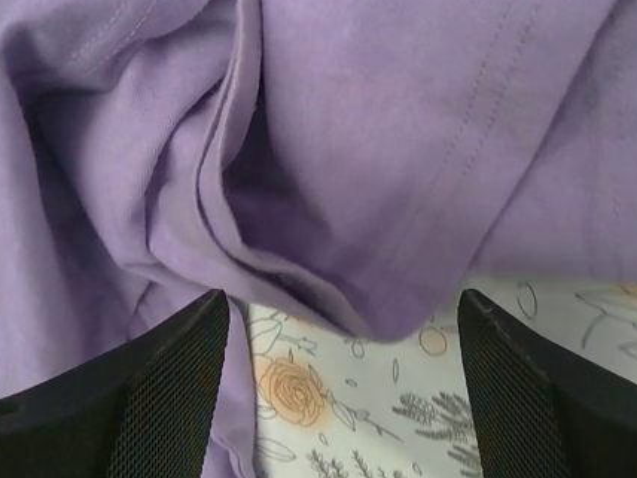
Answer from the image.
Only counting the approach direction, the purple cloth @ (119, 130) is forward of the fingertip plane by 5 centimetres.
In this image, the purple cloth @ (119, 130) sits on the gripper's left.
